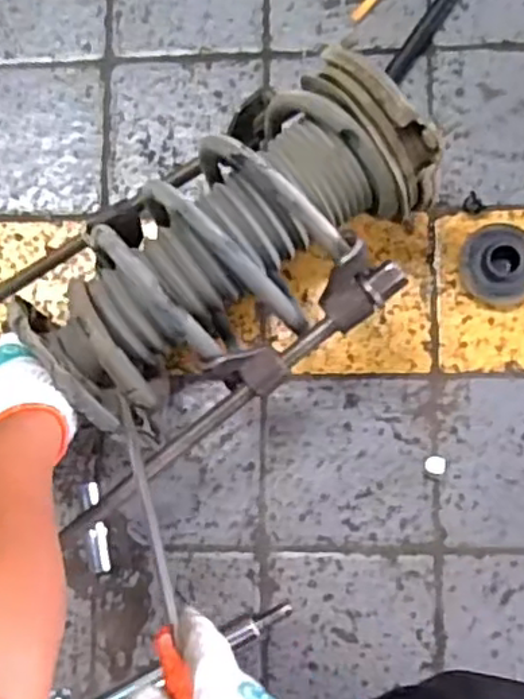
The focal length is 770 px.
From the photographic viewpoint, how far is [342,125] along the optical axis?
0.582 m

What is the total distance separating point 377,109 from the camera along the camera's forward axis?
0.575 meters

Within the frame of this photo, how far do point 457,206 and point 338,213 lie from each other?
0.551 ft

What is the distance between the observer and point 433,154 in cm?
58.4

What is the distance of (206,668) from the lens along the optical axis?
1.316ft

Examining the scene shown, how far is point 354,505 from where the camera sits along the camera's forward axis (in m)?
0.689

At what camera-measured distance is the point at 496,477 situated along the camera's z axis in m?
0.691

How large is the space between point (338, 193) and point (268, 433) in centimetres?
22.6

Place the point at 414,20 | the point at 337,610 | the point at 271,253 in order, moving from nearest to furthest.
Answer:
the point at 271,253 < the point at 337,610 < the point at 414,20

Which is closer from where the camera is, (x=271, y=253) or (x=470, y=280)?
(x=271, y=253)

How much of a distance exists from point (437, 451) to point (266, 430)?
154mm

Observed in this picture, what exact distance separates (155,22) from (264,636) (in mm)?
590

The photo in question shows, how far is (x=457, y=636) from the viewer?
2.209 feet

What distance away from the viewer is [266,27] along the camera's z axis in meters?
0.758

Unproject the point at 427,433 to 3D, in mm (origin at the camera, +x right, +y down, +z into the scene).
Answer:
(148, 75, 698)

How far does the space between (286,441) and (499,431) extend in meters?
0.189

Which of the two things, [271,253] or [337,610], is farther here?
[337,610]

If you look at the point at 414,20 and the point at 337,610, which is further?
the point at 414,20

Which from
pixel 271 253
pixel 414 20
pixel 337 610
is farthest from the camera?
pixel 414 20

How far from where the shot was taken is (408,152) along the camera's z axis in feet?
1.925

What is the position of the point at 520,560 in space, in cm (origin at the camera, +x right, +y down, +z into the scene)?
(22.5, 18.5, 67.9)

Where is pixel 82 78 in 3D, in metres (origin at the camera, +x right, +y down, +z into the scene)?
(-0.176, -0.265, 0.756)

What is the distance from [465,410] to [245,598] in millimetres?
259
